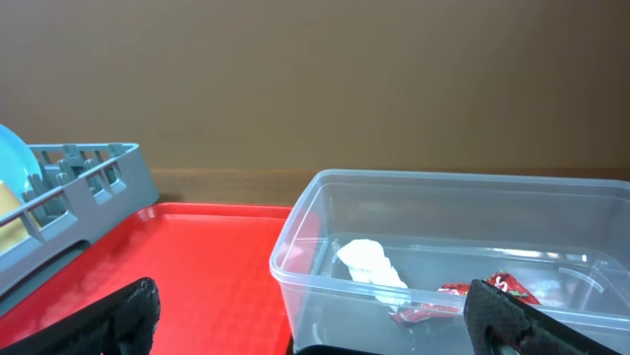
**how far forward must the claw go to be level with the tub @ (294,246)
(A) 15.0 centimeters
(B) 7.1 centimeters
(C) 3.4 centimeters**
A

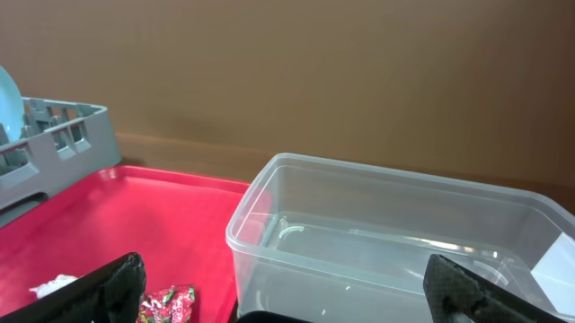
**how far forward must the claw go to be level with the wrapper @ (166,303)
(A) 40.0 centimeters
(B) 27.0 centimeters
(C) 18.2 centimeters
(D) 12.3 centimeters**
D

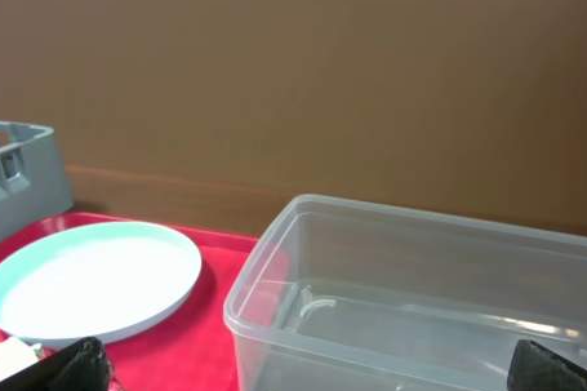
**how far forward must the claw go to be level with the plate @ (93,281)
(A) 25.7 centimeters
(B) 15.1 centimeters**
A

